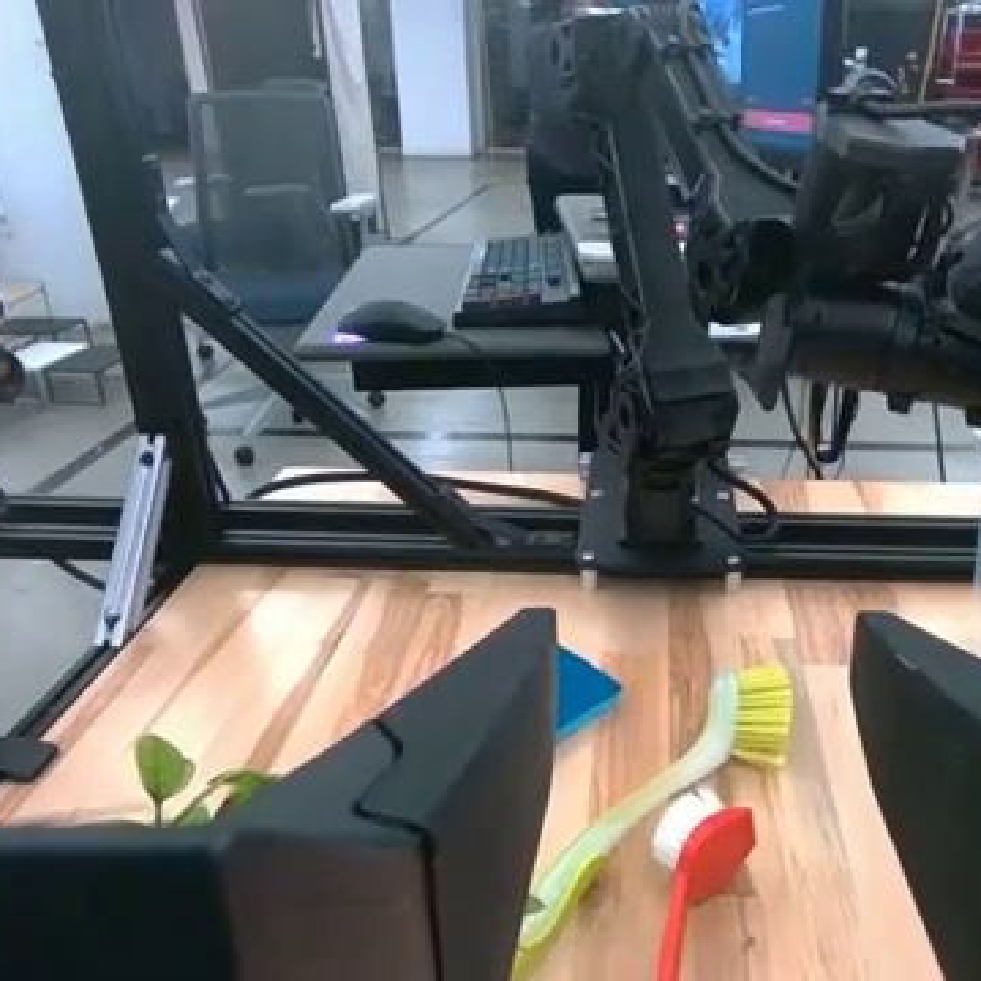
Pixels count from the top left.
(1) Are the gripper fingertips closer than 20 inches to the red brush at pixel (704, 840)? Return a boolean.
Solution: True
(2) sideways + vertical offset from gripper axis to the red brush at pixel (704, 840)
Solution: 1.1 inches to the right; 9.5 inches down
